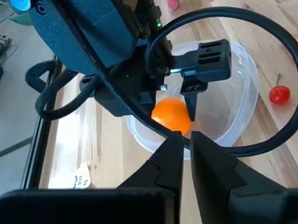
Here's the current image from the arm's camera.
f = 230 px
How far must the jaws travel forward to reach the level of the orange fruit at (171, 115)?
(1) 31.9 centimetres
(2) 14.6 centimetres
(2)
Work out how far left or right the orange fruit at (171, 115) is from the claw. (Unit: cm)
0.8 centimetres to the left
